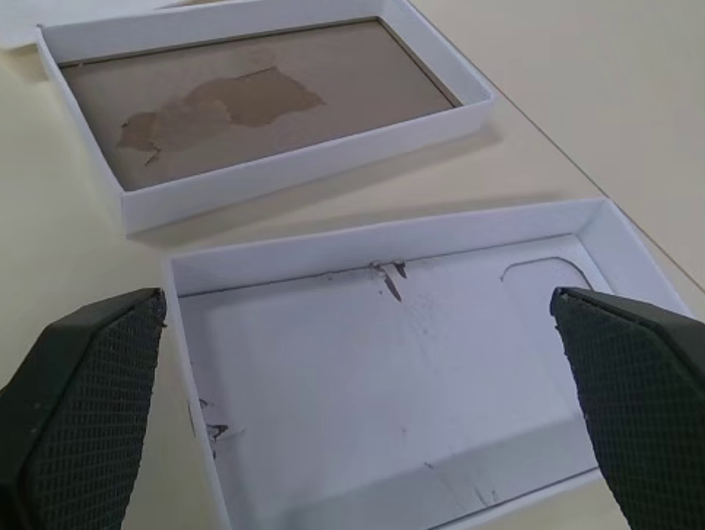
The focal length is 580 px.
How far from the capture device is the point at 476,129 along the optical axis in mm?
282

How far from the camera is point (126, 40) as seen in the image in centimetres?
24.7

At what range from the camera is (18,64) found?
230 mm

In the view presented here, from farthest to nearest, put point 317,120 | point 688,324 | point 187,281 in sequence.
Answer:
1. point 317,120
2. point 187,281
3. point 688,324

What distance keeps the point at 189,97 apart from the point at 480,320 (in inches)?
6.04

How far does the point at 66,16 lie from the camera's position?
0.257 m

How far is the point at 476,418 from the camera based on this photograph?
194mm

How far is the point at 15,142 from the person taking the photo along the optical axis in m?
0.207

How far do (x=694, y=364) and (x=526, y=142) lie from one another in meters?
0.232

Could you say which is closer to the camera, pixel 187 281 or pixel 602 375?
pixel 602 375

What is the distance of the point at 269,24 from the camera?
0.285 meters

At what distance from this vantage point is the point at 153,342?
0.092 m

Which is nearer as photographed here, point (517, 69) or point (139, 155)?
point (139, 155)

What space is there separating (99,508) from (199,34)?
24.6cm

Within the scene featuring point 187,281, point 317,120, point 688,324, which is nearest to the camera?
point 688,324

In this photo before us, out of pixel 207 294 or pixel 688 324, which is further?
pixel 207 294

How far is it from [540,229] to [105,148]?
18.0 cm

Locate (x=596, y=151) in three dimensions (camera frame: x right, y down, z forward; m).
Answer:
(0.122, -0.057, 0.298)

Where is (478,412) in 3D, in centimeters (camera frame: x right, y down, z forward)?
(4.2, 4.9, 19.6)

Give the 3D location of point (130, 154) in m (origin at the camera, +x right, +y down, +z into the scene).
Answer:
(-0.087, -0.044, 0.219)

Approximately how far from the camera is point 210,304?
0.190 m

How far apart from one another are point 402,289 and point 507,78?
6.36 inches

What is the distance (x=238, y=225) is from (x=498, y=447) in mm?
119
